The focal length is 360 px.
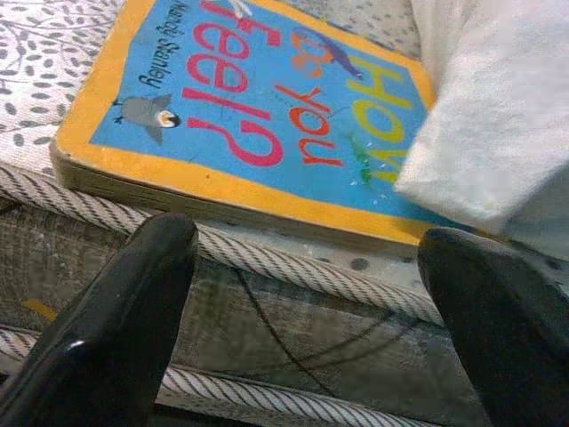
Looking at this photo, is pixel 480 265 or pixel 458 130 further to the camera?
pixel 458 130

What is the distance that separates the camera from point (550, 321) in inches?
2.31

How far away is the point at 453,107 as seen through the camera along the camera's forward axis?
137 millimetres

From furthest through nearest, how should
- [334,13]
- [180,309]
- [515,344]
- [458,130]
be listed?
[334,13]
[458,130]
[180,309]
[515,344]

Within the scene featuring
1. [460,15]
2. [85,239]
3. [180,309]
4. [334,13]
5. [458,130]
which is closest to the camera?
[180,309]

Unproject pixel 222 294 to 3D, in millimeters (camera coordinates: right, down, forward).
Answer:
(-22, 28, 123)

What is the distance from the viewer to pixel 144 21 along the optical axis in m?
0.16

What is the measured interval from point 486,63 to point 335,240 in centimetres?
9.1

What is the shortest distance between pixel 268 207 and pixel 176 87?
6.4 centimetres

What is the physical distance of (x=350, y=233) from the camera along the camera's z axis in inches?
5.35

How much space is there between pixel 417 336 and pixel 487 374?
0.07 meters

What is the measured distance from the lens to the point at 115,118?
0.403 ft

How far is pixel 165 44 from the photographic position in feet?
0.52

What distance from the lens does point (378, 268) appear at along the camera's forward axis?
140mm

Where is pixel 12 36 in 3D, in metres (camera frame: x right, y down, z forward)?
(-0.104, -0.067, 0.135)

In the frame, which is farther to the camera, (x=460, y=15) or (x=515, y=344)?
(x=460, y=15)

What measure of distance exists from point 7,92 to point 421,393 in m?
0.20

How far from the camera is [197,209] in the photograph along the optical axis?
0.12 metres

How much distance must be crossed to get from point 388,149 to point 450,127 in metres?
0.04

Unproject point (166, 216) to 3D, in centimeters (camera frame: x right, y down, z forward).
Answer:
(-3.3, 0.1, 9.6)

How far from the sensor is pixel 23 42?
0.444ft

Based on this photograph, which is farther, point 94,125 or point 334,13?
point 334,13

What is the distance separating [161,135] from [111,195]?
0.03 meters
